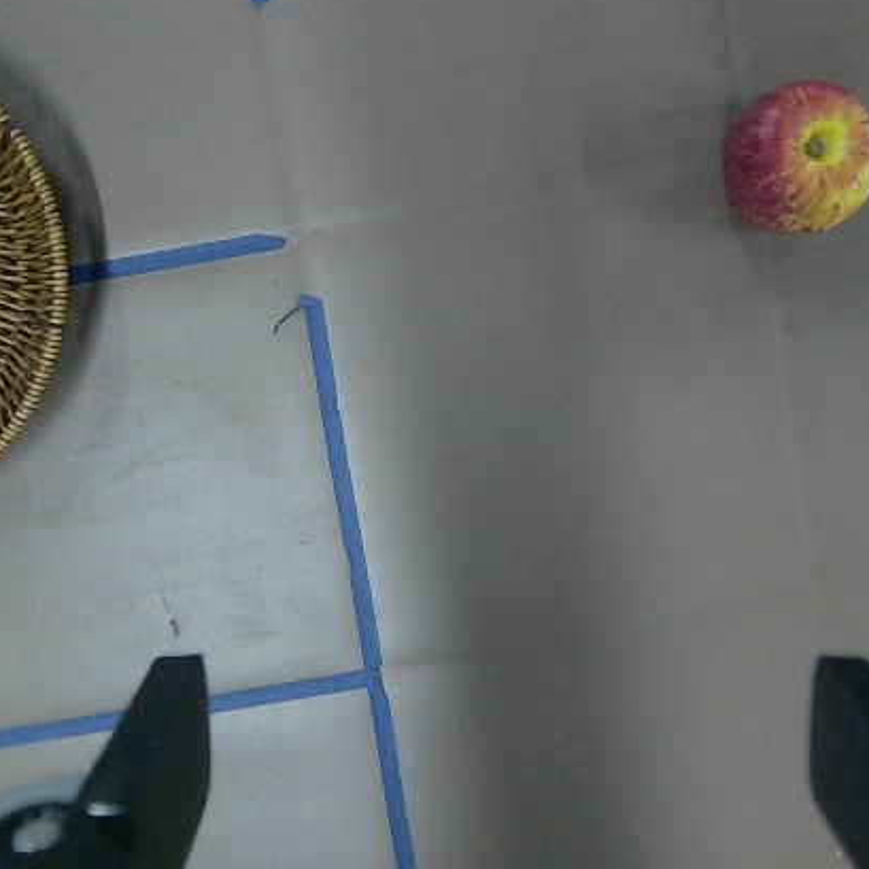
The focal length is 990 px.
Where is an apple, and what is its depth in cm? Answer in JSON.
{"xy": [799, 151], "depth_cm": 44.4}
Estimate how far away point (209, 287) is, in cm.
51.1
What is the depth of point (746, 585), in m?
0.522
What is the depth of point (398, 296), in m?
0.512
